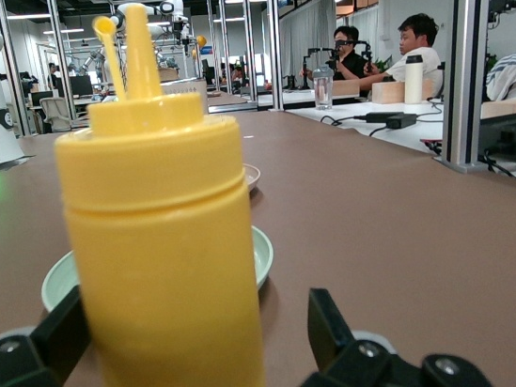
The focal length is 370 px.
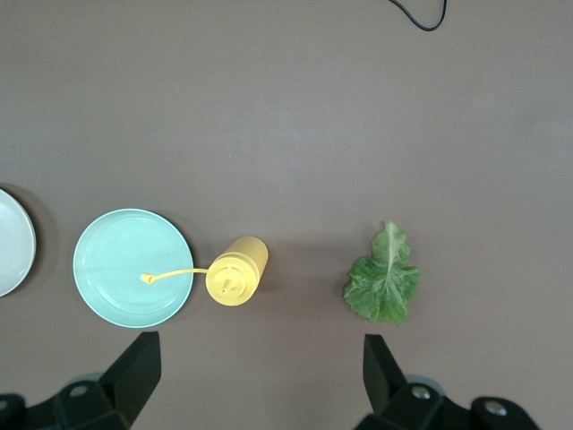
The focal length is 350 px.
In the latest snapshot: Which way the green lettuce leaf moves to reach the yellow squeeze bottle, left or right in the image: left.
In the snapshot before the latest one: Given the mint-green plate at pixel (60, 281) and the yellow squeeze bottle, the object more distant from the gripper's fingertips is the mint-green plate.
